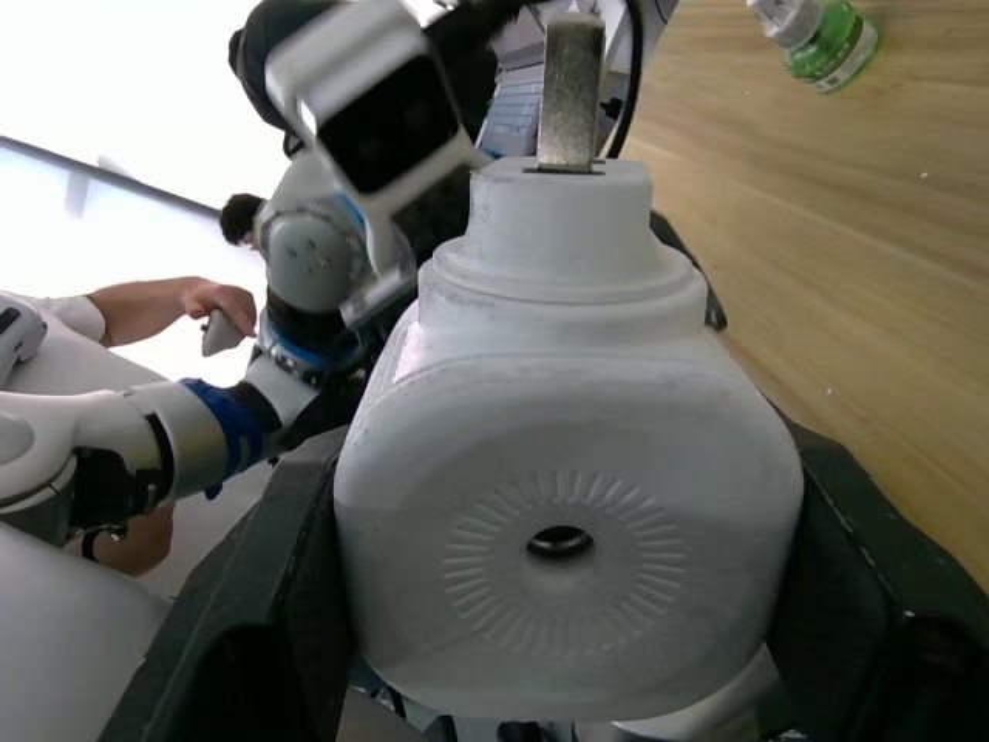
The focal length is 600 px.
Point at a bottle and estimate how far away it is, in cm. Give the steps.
Location: (567, 487)
Opposite edges: (348, 439), (790, 439)
Span in pixels = 790 - 348 = 442 px
Actual span ≈ 5.1 cm
Depth = focal length * actual span / span in pixels = 600 * 5.1 / 442 = 6.9 cm
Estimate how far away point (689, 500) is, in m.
0.069
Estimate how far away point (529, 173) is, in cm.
6.9
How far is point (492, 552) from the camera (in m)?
0.074
